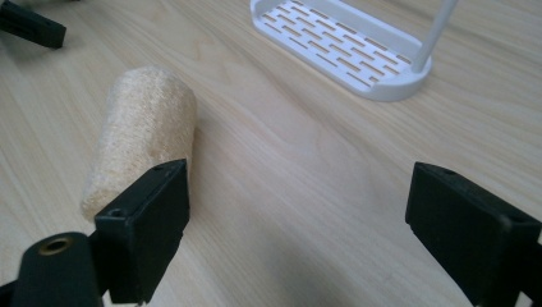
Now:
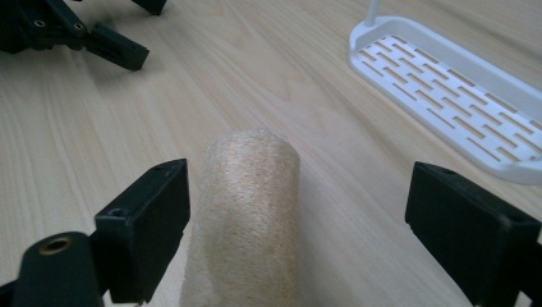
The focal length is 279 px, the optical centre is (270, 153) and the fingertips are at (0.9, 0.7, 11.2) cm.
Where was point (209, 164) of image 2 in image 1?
[108, 100]
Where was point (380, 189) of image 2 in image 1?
[273, 119]
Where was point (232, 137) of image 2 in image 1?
[125, 74]
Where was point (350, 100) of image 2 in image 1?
[253, 54]
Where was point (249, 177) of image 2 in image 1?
[138, 101]
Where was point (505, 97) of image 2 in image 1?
[379, 40]
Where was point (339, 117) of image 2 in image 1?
[242, 68]
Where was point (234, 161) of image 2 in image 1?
[125, 91]
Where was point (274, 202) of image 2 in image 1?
[159, 119]
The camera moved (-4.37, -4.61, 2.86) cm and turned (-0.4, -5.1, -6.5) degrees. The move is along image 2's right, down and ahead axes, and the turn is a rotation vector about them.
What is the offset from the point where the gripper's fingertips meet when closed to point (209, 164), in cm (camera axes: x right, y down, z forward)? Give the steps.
Match in image 1: (108, 100)
Lens distortion: small
With the camera's turn undone = (108, 100) rotated by (0.4, 5.1, 6.5) degrees = (146, 85)
Parallax in y = 85 - 164 = -79 px
Pixels from centre = 85 - 153 = -68 px
Depth = (focal length * move down - pixels from centre * move ahead) / parallax = (279 * (-4.61) - (-68) * 2.86) / (-79) = (-1286.19 - (-194.48)) / (-79) = -1091.71 / (-79) = 13.8 cm
Right of the camera = (x - centre x) * depth / focal length = (209 - 270) * 13.8 / 279 = -3.0 cm
Down from the camera = (y - centre y) * depth / focal length = (164 - 153) * 13.8 / 279 = 0.5 cm
From the fingertips = (right, down, depth) - fingertips = (-3.0, 0.5, 13.8) - (0.9, 0.7, 11.2) = (-3.9, -0.2, 2.6) cm
Would the fingertips close on that exact spot? no
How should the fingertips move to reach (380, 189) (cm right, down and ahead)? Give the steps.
Match in image 1: (273, 119)
Lens distortion: small
With the camera's turn undone = (273, 119) rotated by (0.4, 5.1, 6.5) degrees = (302, 119)
Parallax in x = 302 - 380 = -78 px
Pixels from centre = 302 - 270 = 32 px
Depth = (focal length * move right - pixels from centre * move ahead) / parallax = (279 * (-4.37) - 32 * 2.86) / (-78) = (-1219.23 - 91.52) / (-78) = -1310.75 / (-78) = 16.8 cm
Right of the camera = (x - centre x) * depth / focal length = (380 - 270) * 16.8 / 279 = 6.6 cm
Down from the camera = (y - centre y) * depth / focal length = (189 - 153) * 16.8 / 279 = 2.2 cm
From the fingertips = (right, down, depth) - fingertips = (6.6, 2.2, 16.8) - (0.9, 0.7, 11.2) = (5.7, 1.5, 5.6) cm
Would the fingertips close on that exact spot? no
